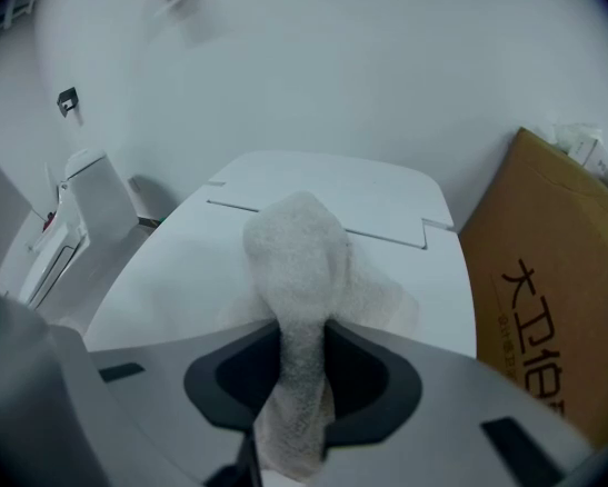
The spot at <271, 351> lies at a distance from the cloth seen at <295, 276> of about 5 cm.
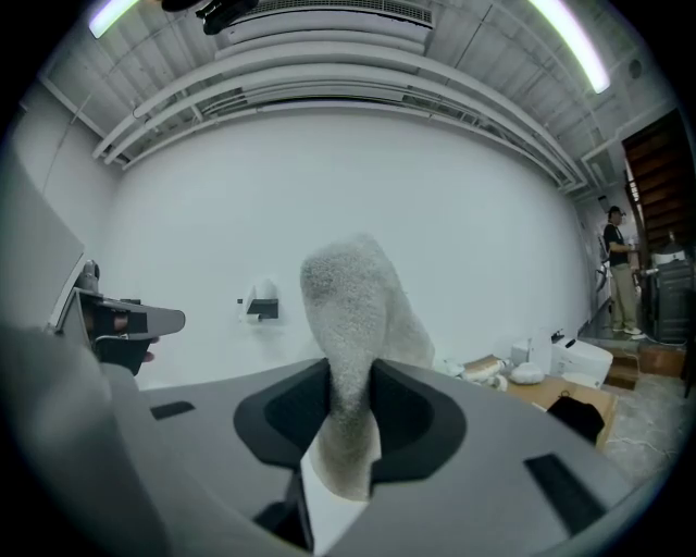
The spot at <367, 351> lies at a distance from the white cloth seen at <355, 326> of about 2 cm.
